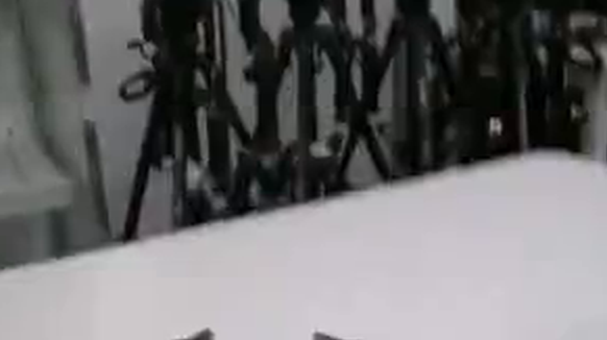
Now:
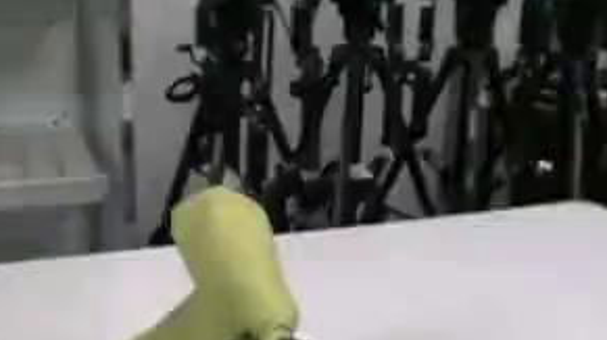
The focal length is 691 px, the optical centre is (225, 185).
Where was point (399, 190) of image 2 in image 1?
[357, 163]
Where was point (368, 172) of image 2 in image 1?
[327, 149]
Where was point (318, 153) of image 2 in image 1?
[276, 136]
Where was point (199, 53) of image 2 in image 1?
[149, 48]
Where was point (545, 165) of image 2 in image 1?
[495, 127]
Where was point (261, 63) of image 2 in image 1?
[215, 53]
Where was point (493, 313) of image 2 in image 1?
[479, 269]
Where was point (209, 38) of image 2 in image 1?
[157, 33]
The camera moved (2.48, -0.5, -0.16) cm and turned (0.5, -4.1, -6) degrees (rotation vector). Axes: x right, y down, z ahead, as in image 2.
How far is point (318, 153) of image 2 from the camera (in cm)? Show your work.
Match in image 1: (276, 136)
Lens distortion: small
With the camera's turn undone = (276, 136) rotated by (-0.5, 4.1, 6) degrees = (331, 150)
Shift in x = 331 - 318 = 13 px
Pixels from centre = 331 - 225 = 106 px
Depth = (focal length × move right - pixels from centre × move ahead) / shift = (691 × 2.48 - 106 × (-0.16)) / 13 = (1713.68 - (-16.96)) / 13 = 1730.64 / 13 = 133.1 cm
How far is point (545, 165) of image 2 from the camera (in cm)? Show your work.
Match in image 1: (495, 127)
Lens distortion: small
With the camera's turn undone = (495, 127) rotated by (-0.5, 4.1, 6) degrees = (558, 163)
Shift in x = 558 - 545 = 13 px
Pixels from centre = 558 - 225 = 333 px
Depth = (focal length × move right - pixels from centre × move ahead) / shift = (691 × 2.48 - 333 × (-0.16)) / 13 = (1713.68 - (-53.28)) / 13 = 1766.96 / 13 = 135.9 cm
